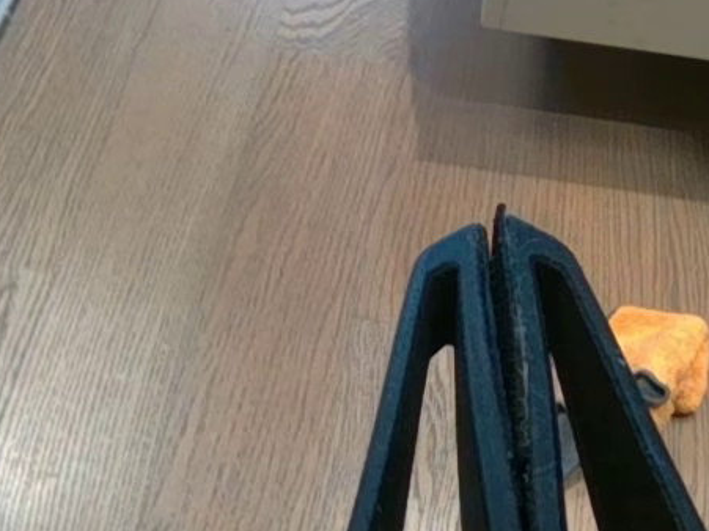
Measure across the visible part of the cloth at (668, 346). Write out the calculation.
True size ≈ 9.5 cm
Opposite edges: (650, 308), (698, 410)
Size in pixels = sqrt((698 - 650)^2 + (410 - 308)^2) = 113 px
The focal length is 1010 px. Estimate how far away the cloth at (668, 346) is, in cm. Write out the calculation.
Depth = focal length * true size / size in pixels = 1010 * 9.5 / 113 = 84.9 cm
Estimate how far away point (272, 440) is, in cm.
78.5
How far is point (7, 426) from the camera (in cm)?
77.4
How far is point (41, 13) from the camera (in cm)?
102.1
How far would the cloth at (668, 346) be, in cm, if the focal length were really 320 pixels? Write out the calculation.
Depth = focal length * true size / size in pixels = 320 * 9.5 / 113 = 26.9 cm
